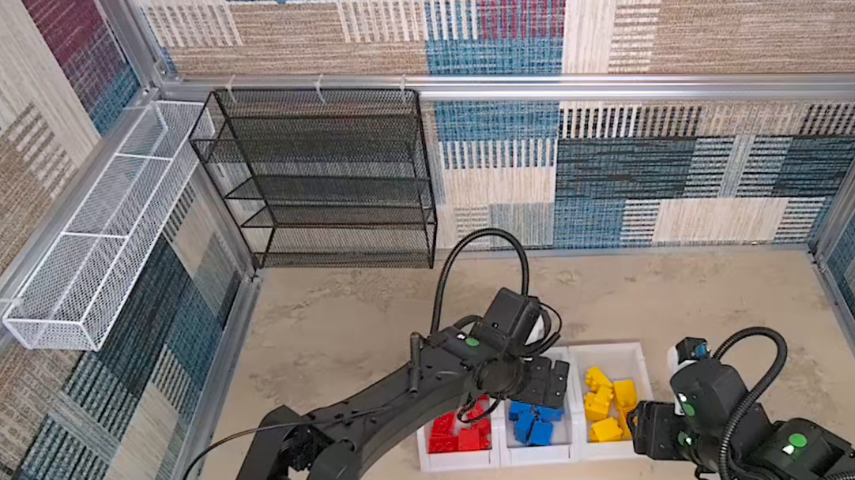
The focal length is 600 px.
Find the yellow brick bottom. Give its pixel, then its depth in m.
(604, 431), 0.930 m
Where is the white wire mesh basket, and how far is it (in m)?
(76, 298), 0.713 m
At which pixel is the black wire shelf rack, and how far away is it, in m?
(312, 178), 1.118 m
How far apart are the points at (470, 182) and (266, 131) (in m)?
0.367
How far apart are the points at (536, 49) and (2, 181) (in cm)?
71.2
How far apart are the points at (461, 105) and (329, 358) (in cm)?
49.8
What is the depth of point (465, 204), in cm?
117.1
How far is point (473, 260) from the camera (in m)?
1.250
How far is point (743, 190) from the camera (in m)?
1.162
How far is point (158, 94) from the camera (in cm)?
93.1
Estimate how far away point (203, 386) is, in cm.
109.8
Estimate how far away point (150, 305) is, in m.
0.940
